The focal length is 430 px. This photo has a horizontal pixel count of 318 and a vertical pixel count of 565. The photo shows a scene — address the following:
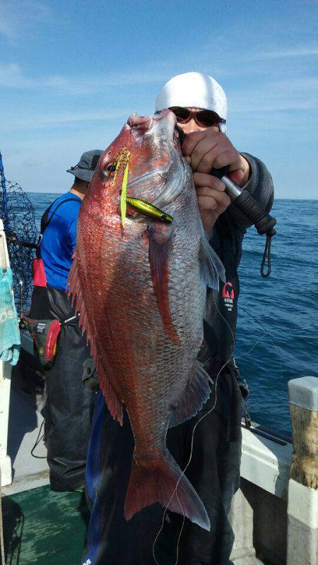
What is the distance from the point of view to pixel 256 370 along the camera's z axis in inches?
336

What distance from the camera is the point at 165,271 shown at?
148cm

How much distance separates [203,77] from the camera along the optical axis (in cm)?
216

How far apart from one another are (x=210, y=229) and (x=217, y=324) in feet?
1.63

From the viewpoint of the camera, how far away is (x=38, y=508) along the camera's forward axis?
345 cm

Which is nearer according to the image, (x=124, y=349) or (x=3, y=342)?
(x=124, y=349)

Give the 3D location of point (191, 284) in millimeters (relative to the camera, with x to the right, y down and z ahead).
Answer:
(113, 6, 1528)

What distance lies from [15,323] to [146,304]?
2.15 m

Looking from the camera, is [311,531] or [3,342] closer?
[311,531]

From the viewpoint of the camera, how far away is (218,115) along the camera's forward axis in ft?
7.14

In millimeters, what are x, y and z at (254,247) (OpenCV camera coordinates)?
(4832, -1778, 22078)

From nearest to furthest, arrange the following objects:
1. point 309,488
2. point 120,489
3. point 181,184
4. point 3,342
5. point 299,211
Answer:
point 181,184 → point 120,489 → point 309,488 → point 3,342 → point 299,211

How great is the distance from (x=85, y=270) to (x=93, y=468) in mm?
1113

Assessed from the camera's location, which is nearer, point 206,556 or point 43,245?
point 206,556

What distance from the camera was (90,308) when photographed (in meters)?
1.58

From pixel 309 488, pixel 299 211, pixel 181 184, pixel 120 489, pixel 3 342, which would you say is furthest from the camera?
pixel 299 211

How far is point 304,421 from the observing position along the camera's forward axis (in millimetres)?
2533

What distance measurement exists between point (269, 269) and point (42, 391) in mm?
4206

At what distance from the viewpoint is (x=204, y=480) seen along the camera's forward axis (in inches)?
81.7

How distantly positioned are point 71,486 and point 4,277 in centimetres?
183

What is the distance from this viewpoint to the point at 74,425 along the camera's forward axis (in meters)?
3.63

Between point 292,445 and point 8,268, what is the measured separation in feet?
7.82

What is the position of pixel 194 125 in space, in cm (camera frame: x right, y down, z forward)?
(18, -80, 220)
